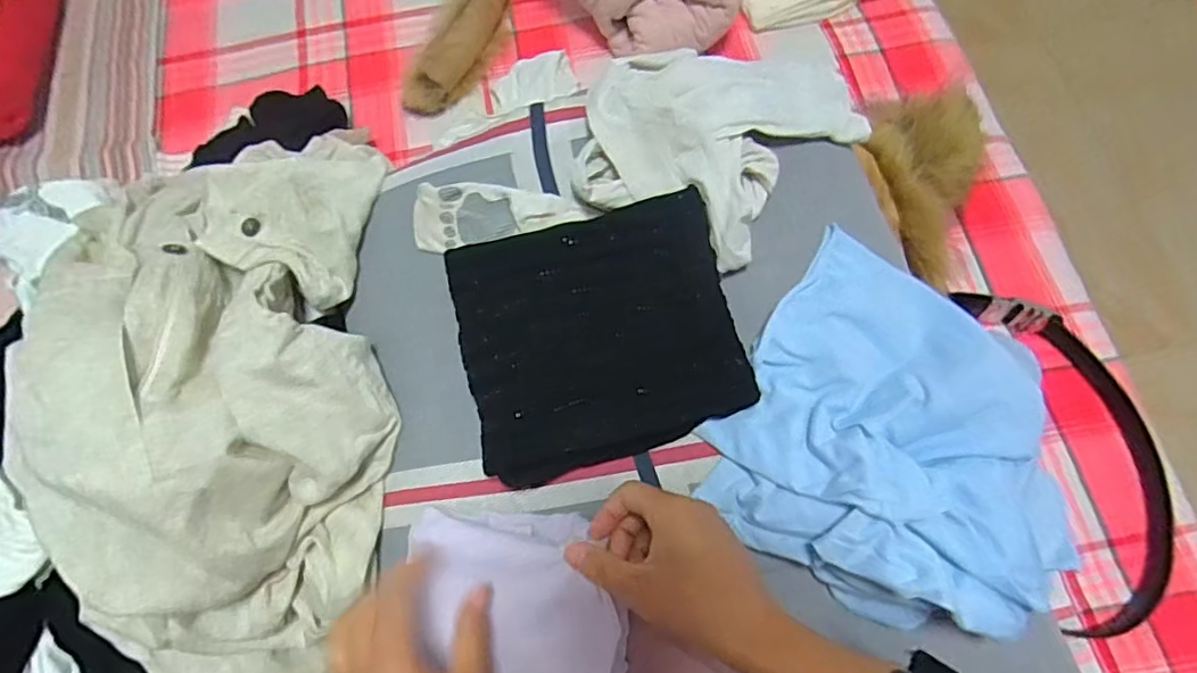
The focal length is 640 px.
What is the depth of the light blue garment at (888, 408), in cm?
43.8
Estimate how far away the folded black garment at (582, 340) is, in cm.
45.4
